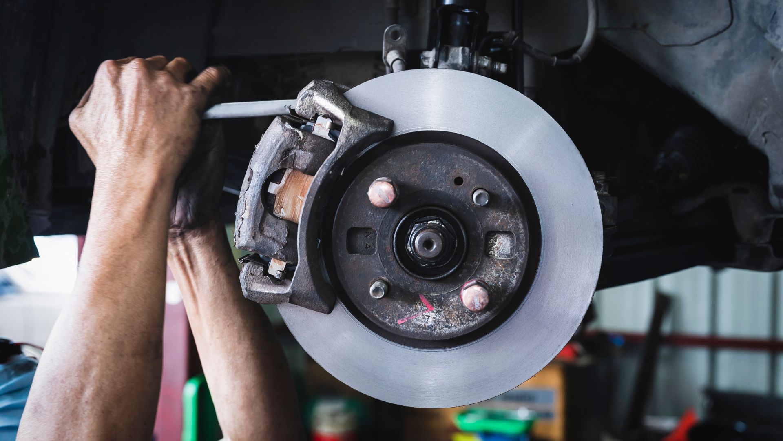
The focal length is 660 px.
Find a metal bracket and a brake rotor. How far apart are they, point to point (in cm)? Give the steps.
Metal bracket: at (311, 217), depth ≈ 49.0 cm
Brake rotor: at (471, 236), depth ≈ 49.4 cm
Offset in the image plane ≈ 12.1 cm
Depth offset = 49.4 − 49.0 = 0.4 cm
Total distance = √(offset in the image plane² + depth offset²) = √(12.1² + 0.4²) = 12.1 cm
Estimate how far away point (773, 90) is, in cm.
59.8
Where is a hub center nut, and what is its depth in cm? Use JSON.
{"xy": [430, 242], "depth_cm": 47.5}
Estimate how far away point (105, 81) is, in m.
0.56
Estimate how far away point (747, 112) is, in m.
0.62
